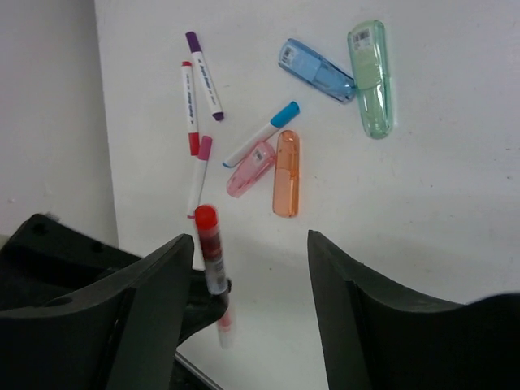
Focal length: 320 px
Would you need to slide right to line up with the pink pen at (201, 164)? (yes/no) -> no
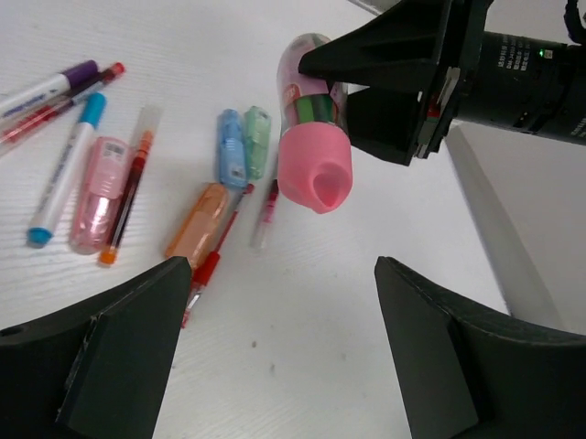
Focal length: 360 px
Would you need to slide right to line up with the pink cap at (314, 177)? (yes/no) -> yes
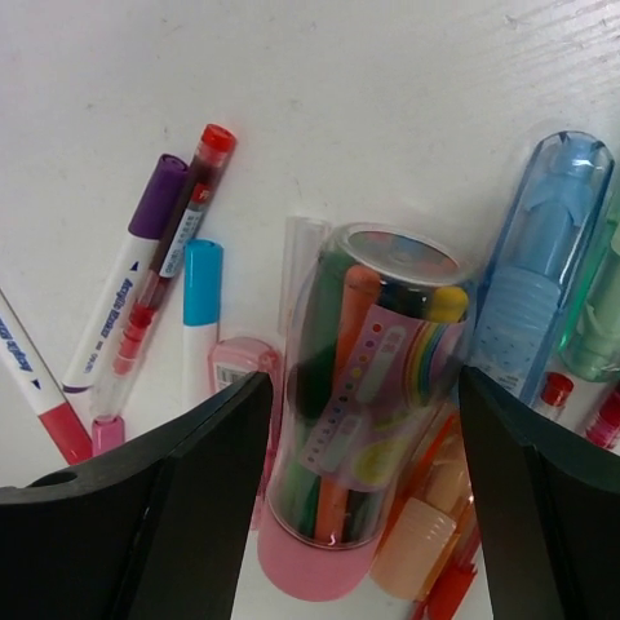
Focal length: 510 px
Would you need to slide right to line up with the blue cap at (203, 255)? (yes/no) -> no
